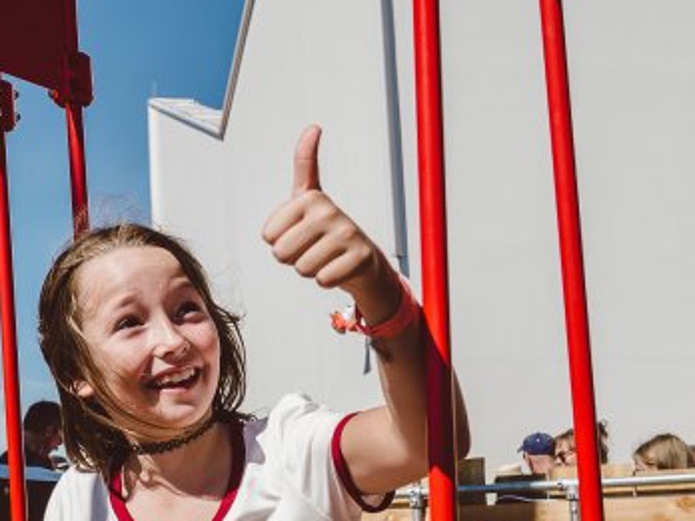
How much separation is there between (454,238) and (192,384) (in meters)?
8.69

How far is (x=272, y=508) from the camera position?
1.46 metres

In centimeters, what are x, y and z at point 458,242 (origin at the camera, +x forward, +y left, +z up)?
(999, -91, 13)

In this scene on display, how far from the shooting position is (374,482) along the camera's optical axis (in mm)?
1414

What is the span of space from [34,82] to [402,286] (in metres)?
1.14

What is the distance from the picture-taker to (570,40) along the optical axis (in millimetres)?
10084

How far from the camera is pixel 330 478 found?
1450mm

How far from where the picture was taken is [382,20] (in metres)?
10.7

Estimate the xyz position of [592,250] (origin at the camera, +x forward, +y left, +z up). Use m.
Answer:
(9.38, -1.87, 0.04)

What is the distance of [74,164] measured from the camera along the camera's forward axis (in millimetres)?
2042

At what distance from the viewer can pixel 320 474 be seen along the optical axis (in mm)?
1453

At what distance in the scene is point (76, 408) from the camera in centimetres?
167

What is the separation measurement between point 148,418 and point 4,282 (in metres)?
0.61

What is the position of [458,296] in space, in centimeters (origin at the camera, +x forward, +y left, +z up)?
(1015, -93, -34)

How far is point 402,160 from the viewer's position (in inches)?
403
